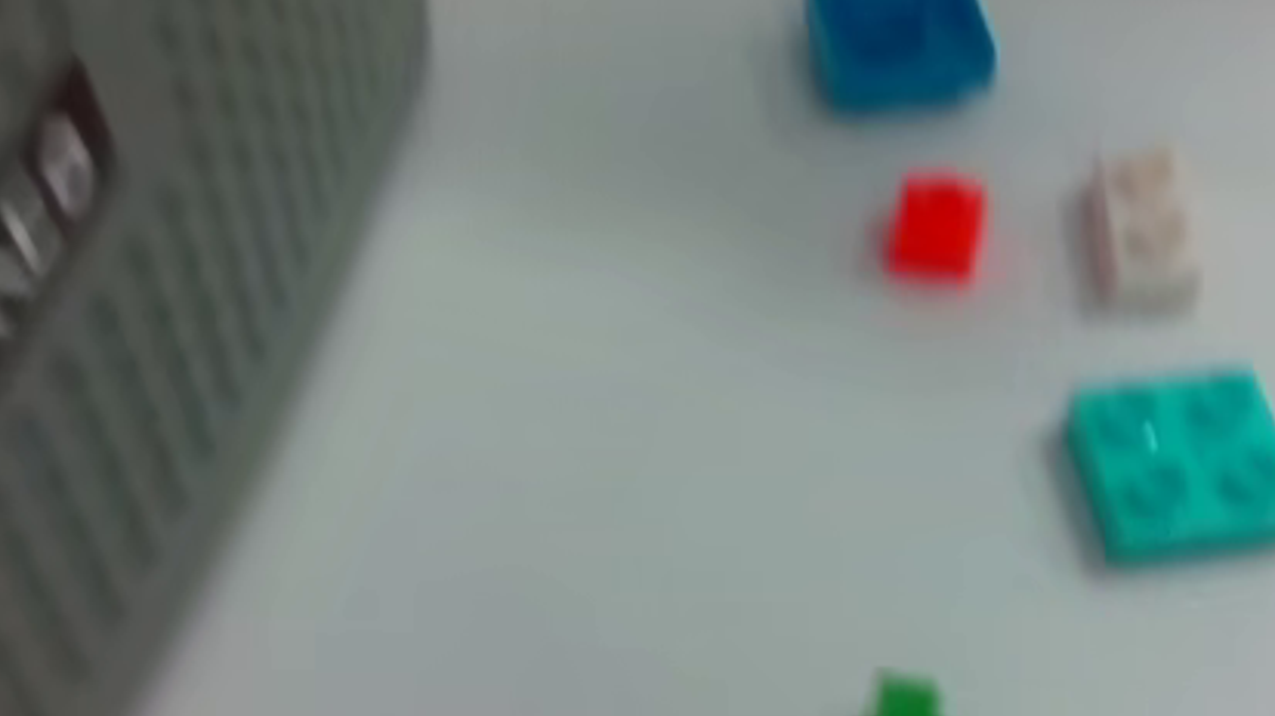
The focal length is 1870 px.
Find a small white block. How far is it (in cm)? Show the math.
Pixel: (1143, 229)
Edges: (1131, 155), (1153, 311)
Apparent span = √((1153 − 1131)² + (311 − 155)²) = 158 px
True span ≈ 3.1 cm
Depth = focal length × true span / apparent span = 1870 × 3.1 / 158 = 36.7 cm
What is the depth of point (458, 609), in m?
0.311
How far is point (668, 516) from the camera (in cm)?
32.1
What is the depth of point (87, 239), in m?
0.231
